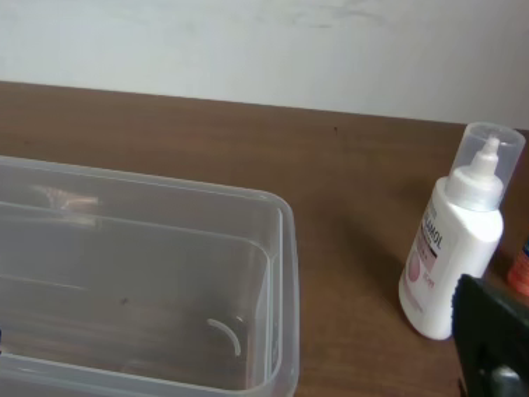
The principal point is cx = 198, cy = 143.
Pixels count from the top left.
State the position of the white squeeze bottle relative to the fingertips of the gripper as x, y, z values in cm, with the camera axes being x right, y down, z forward. (15.1, 1.6, 16.6)
